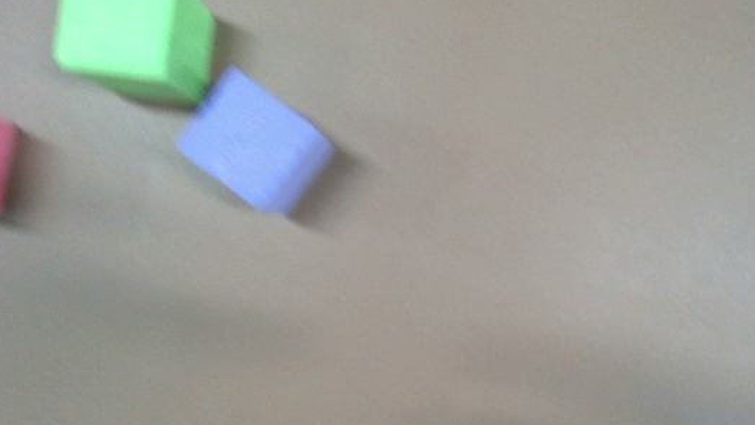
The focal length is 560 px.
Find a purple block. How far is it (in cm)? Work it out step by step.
Location: (246, 138)
Opposite edges: (226, 184), (285, 105)
Apparent span = sqrt((285 - 226)**2 + (184 - 105)**2) = 99 px
Physical span ~ 5.6 cm
Depth = focal length * physical span / apparent span = 560 * 5.6 / 99 = 31.7 cm
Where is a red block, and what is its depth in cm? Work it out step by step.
Location: (5, 131)
Opposite edges: (3, 119), (3, 210)
Apparent span = 210 - 119 = 91 px
Physical span ~ 5.9 cm
Depth = focal length * physical span / apparent span = 560 * 5.9 / 91 = 36.3 cm
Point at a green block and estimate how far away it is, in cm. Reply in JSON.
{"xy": [135, 30], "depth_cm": 31.3}
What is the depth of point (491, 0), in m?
0.382
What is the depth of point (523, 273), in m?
0.391
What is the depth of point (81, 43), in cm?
31.1
